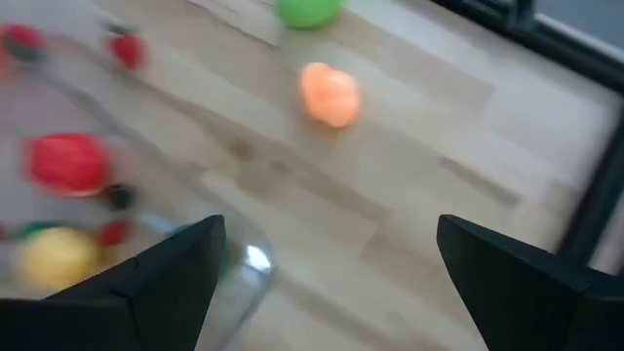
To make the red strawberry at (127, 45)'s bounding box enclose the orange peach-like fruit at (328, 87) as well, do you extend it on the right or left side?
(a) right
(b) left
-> (a) right
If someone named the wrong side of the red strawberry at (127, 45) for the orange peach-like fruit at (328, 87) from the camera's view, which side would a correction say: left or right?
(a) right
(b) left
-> (a) right
